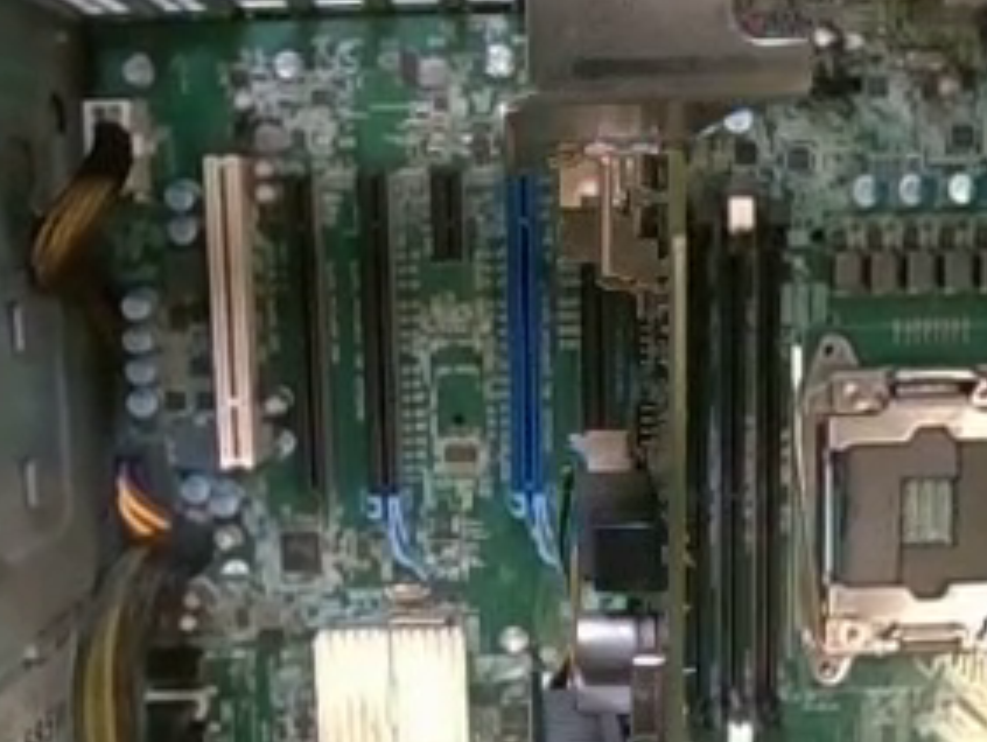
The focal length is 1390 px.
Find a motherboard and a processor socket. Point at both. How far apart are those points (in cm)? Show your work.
Motherboard: at (957, 313), depth ~ 39.1 cm
Processor socket: at (925, 463), depth ~ 39.5 cm
Gap in the image plane ~ 4.3 cm
Depth gap = 39.5 - 39.1 = 0.4 cm
Distance = sqrt(gap in the image plane**2 + depth gap**2) = sqrt(4.3**2 + 0.4**2) = 4.3 cm
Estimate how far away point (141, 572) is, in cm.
32.6
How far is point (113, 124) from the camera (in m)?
0.342
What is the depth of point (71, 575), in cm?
37.0
